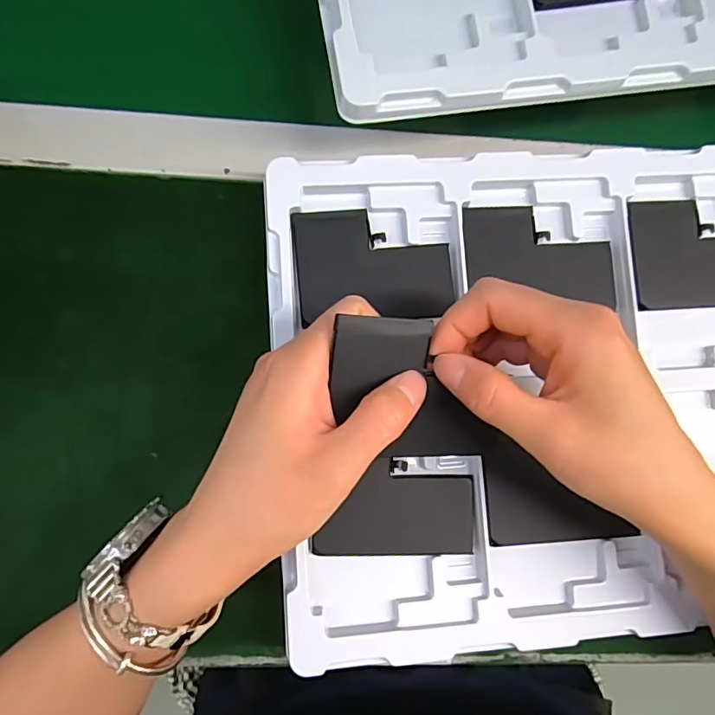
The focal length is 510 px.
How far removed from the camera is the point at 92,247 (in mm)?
319

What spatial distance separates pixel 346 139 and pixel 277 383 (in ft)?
0.669

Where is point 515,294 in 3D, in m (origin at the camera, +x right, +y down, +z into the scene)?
(0.065, -0.026, 0.210)

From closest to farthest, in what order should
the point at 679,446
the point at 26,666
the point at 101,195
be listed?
the point at 679,446
the point at 26,666
the point at 101,195

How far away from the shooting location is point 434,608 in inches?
10.91

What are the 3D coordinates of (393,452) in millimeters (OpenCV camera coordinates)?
(20, 53, 285)

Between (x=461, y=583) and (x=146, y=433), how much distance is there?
0.205 m

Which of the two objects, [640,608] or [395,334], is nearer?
[395,334]

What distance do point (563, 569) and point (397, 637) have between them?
10.5 cm

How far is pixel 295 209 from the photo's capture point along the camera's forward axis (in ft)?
0.948

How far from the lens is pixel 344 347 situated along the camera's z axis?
211mm

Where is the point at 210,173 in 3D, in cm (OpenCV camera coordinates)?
(-9.4, -11.8, 32.5)

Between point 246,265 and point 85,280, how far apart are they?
100mm

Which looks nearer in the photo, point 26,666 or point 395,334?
point 395,334

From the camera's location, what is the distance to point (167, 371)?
31.6cm

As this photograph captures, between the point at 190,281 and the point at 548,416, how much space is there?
23.3 cm

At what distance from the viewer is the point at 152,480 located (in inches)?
11.98

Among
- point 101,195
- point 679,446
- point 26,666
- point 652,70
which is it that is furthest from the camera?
point 101,195

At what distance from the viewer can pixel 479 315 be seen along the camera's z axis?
21.5cm

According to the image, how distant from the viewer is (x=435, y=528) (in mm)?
285

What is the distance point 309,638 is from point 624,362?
204mm

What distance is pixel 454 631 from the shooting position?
0.274m
